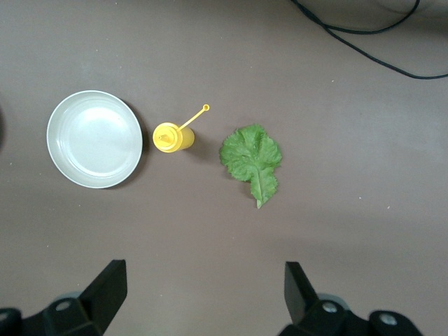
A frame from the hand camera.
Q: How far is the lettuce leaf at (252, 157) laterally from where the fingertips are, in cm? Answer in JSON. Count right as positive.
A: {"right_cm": 6.8}
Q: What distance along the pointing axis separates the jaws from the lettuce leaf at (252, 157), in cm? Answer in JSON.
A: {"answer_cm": 38.9}
